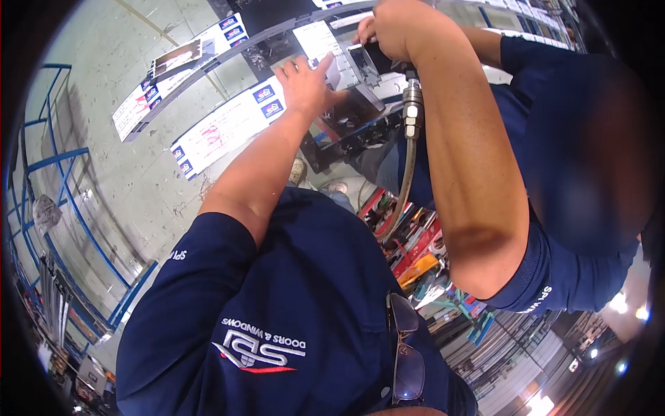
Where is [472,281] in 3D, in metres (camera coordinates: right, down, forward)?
(0.148, 0.072, 0.180)

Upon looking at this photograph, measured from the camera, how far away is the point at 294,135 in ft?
1.118

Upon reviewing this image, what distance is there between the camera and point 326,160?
0.537 m

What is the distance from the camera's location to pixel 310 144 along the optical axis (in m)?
0.509

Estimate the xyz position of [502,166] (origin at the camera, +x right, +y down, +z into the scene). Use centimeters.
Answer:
(14.0, -3.8, 12.9)

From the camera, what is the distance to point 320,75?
0.371 meters

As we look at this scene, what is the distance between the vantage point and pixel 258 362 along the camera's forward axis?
11.6 centimetres

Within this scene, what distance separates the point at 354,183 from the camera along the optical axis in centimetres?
146.2

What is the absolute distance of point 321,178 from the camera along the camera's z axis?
1.386 m

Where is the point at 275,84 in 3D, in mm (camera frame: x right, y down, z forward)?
(-122, -277, 392)

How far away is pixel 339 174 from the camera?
1430mm

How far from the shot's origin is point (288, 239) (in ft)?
0.934

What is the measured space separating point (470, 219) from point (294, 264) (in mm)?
183
